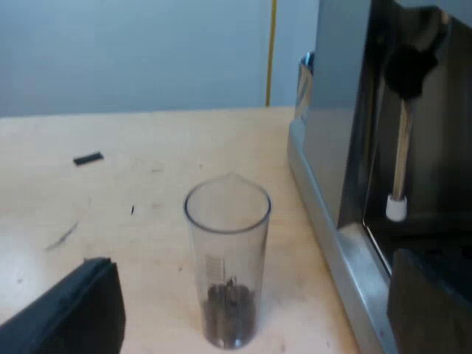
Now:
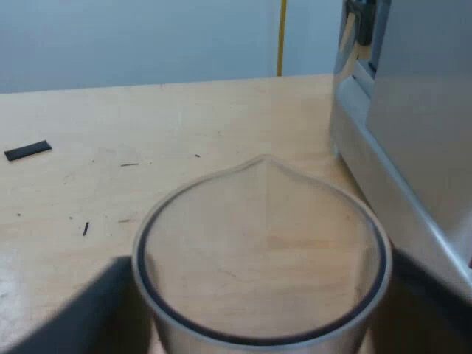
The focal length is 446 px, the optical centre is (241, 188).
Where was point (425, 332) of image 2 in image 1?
on the gripper
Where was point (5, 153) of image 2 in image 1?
[74, 160]
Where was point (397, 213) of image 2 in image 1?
[313, 203]
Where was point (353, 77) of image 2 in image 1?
[301, 116]
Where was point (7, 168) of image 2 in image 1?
[76, 171]
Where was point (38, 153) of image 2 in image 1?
[95, 160]
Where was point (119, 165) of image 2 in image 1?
[150, 170]
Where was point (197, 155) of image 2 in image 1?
[200, 166]
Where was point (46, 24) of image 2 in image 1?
[75, 49]
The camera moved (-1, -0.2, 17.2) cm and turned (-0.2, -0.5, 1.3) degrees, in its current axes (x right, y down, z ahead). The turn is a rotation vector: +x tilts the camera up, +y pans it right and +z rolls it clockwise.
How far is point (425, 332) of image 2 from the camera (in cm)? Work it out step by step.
Match in image 1: it moves with the camera, so can't triangulate
Depth by eye ≈ 8.2 cm
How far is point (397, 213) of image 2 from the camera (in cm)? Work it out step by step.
Match in image 1: (313, 203)
Lens distortion: small
With the camera's turn undone = (313, 203) rotated by (0.2, 0.5, -1.3) degrees = (317, 200)
Disparity in x = 317 − 397 = -80 px
Pixels from centre = 317 − 241 = 76 px
Depth = (focal length × move right − pixels from centre × move ahead) / disparity = (446 × (-1) − 76 × 17.2) / (-80) = (-446 − 1307.2) / (-80) = -1753.2 / (-80) = 21.9 cm
